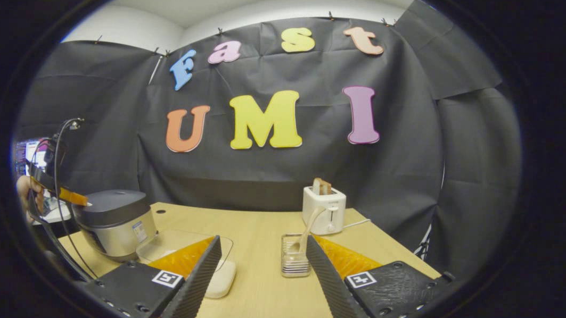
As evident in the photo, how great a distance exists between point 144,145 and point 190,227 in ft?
2.631

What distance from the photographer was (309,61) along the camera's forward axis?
80.8cm

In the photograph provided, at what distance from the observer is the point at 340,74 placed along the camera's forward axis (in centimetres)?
76.8

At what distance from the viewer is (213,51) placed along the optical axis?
90.9 cm

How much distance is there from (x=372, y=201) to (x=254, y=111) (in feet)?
2.487

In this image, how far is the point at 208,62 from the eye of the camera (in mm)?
915

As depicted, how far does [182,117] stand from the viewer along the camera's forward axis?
92.8cm

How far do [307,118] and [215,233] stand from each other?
67.7 centimetres

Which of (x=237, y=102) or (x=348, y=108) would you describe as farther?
(x=237, y=102)

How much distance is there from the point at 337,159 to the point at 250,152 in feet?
1.351

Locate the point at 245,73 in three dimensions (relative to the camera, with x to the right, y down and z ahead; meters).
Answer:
(-0.193, -0.555, 0.866)

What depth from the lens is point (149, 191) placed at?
3.053 ft

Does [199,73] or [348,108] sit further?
[199,73]

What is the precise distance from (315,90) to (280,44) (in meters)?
0.418

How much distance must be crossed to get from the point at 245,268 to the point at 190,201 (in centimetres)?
70.7

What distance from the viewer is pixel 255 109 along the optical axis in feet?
2.773

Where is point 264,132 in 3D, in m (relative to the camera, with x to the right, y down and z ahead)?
(-0.086, -0.145, 0.832)

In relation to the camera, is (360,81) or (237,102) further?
(237,102)

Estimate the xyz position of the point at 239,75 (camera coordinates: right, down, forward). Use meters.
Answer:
(-0.227, -0.546, 0.871)

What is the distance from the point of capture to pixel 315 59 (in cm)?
80.2

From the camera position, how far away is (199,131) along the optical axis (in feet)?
2.954
